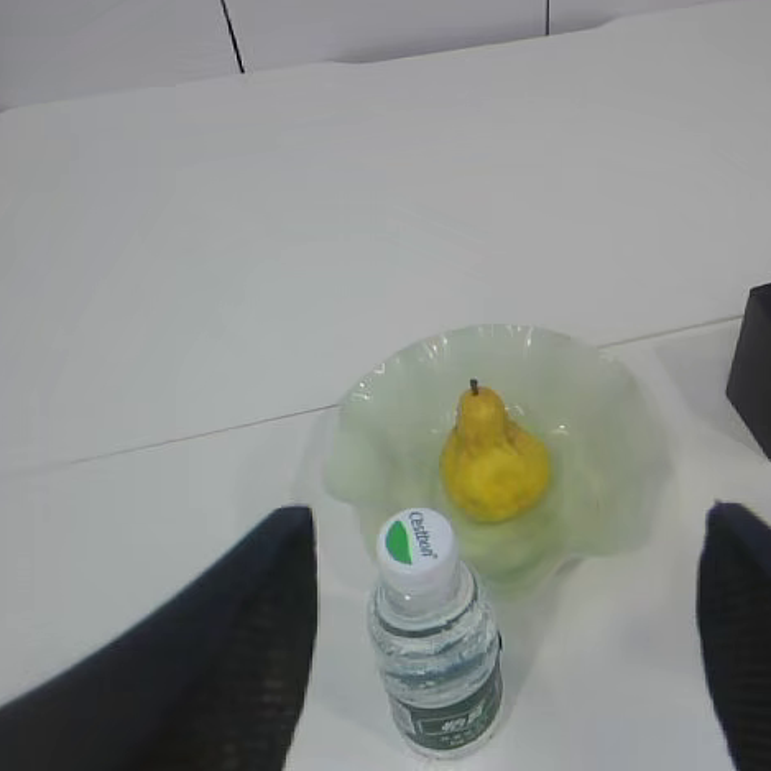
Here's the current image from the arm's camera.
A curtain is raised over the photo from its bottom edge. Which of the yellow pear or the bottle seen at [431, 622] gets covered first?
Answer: the bottle
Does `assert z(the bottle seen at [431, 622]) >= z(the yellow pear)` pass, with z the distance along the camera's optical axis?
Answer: no
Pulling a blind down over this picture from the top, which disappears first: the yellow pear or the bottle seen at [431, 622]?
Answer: the yellow pear
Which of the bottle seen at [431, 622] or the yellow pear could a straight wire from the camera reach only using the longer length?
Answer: the yellow pear
